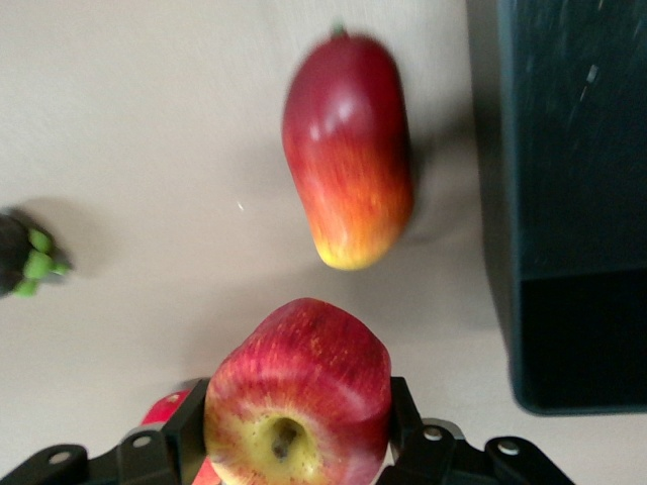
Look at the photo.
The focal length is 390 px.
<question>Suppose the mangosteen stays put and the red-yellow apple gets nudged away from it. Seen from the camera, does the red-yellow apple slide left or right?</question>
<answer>right</answer>
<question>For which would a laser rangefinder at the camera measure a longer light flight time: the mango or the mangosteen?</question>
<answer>the mangosteen</answer>
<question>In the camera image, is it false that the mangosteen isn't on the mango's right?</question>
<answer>no</answer>
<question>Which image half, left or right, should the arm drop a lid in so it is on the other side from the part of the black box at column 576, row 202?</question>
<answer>left</answer>
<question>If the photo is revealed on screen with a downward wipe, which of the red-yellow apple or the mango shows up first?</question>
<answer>the mango</answer>
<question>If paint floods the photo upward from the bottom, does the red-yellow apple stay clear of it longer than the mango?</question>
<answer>no</answer>
